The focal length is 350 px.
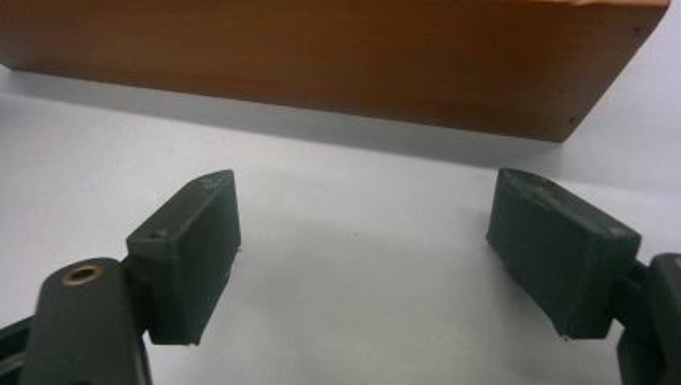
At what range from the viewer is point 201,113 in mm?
146

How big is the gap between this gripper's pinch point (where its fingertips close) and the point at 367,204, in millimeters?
5

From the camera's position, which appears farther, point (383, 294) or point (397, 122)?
point (397, 122)

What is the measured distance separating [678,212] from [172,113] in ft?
0.595

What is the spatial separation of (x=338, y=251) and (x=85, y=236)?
9.4 centimetres

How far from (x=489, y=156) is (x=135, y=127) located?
142 millimetres

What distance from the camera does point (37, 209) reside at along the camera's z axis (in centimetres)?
13.6

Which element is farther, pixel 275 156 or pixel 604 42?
pixel 275 156

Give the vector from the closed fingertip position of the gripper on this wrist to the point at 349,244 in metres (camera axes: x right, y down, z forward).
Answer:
(-0.006, 0.010, -0.001)

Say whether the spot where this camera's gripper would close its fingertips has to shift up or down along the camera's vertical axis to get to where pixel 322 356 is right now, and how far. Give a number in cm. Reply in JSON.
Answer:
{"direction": "down", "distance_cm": 4.0}

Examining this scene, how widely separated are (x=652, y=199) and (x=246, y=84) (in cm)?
14.0

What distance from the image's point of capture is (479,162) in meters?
0.118

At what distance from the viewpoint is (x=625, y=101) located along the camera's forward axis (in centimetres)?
12.0

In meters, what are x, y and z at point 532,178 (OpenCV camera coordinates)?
(0.045, -0.003, 0.081)

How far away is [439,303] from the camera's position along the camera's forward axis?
99mm

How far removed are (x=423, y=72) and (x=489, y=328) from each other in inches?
2.97

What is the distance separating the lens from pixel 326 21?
98 millimetres

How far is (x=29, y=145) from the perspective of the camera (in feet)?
0.500

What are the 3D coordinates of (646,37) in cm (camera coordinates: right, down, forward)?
(6.9, -3.5, 7.8)

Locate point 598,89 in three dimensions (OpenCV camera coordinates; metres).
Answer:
(0.069, -0.028, 0.093)

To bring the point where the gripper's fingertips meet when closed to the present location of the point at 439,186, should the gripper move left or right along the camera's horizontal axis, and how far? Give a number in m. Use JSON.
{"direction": "right", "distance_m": 0.024}

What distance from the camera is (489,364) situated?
0.091 metres

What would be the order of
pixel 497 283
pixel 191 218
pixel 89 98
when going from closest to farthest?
pixel 191 218, pixel 497 283, pixel 89 98

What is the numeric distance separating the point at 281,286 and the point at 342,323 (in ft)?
0.072

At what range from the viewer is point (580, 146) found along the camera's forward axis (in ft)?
0.377

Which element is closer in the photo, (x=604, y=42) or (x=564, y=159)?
(x=604, y=42)

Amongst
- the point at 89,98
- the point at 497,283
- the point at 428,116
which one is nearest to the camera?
the point at 497,283
